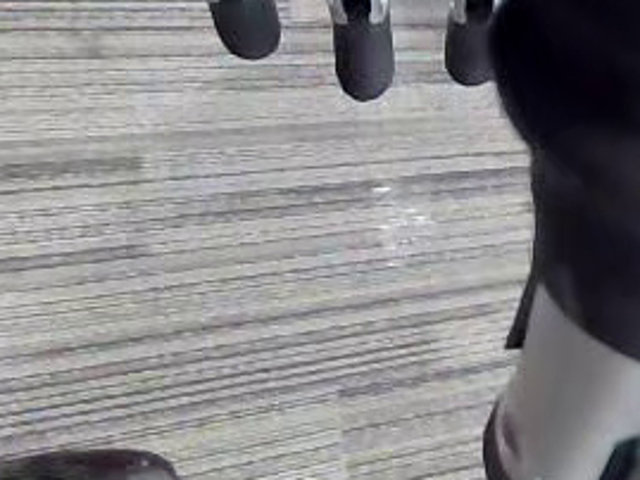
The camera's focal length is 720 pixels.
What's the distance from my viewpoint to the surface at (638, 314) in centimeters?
7.8 centimeters

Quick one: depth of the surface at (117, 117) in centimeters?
59.6 centimeters

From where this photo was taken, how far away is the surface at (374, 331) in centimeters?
58.9 centimeters

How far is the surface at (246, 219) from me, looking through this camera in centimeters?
59.5 centimeters

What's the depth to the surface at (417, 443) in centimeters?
59.0 centimeters

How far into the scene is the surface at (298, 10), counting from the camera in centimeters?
61.0 centimeters

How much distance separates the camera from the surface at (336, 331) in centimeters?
58.6 centimeters

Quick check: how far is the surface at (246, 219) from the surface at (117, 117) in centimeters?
12.7 centimeters

